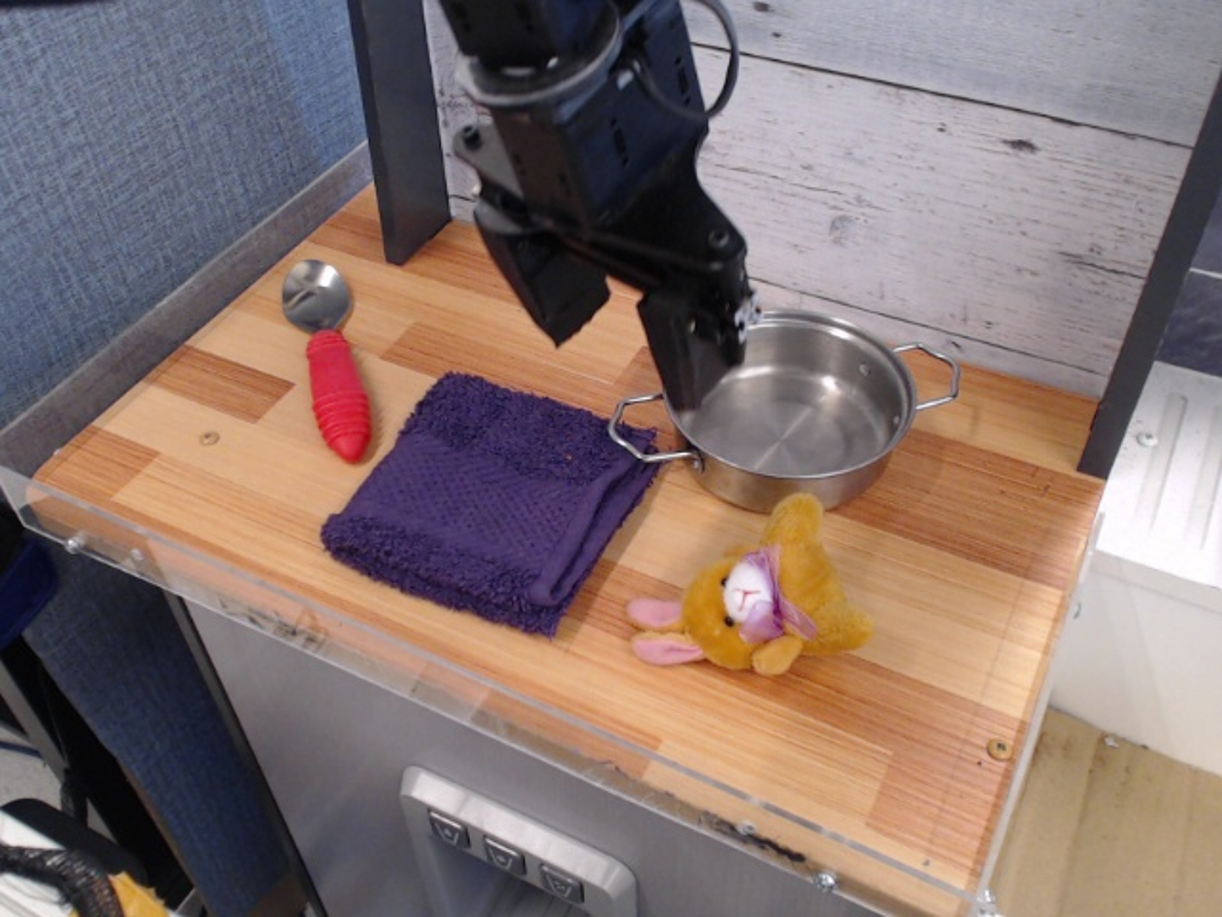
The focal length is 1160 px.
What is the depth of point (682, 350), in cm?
30.0
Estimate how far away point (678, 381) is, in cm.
31.6
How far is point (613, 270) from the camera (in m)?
0.316
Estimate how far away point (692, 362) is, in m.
0.304
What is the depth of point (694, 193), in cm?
29.2
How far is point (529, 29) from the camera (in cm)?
25.2
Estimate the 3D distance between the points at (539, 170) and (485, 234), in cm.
4.9
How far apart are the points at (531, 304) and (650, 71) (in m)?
0.091
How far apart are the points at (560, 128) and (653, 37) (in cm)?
3.3
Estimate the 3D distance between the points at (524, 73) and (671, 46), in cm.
4.2
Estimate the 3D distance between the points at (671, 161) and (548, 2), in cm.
6.5
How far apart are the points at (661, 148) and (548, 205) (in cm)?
3.2
